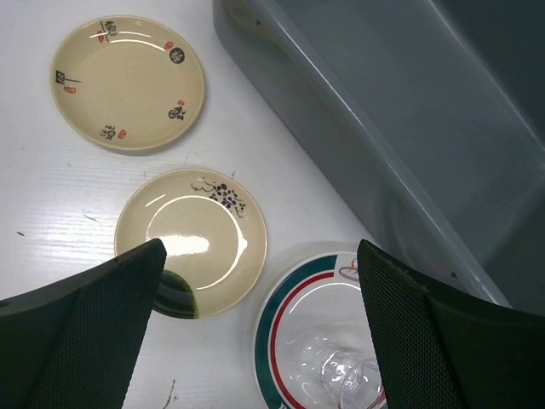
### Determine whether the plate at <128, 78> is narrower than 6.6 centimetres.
no

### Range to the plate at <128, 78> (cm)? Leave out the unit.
36

